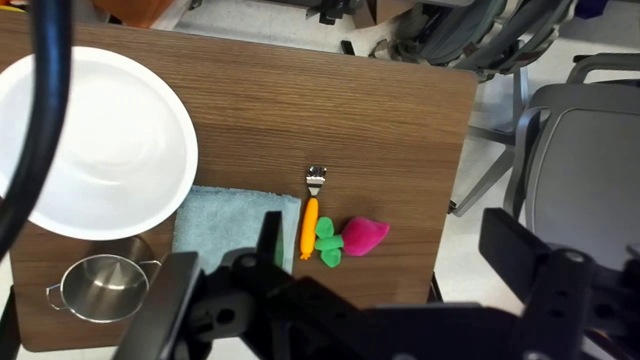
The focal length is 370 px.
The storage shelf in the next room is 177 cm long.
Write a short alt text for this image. Kitchen items and a plush toy on a wooden tabletop
Compute the depth of the silver pot at pixel [105, 287] in camera coordinates. Give it in inches. Tell me briefly. 19 inches from the camera.
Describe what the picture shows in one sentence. A camera looks down past a black gripper at a brown wood-grain table holding a round white dish, a silver pot, a blue-grey cloth, an orange-handled utensil and a pink-and-green plush toy, with a grey chair to the right.
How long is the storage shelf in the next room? 177 cm
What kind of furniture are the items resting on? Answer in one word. Table
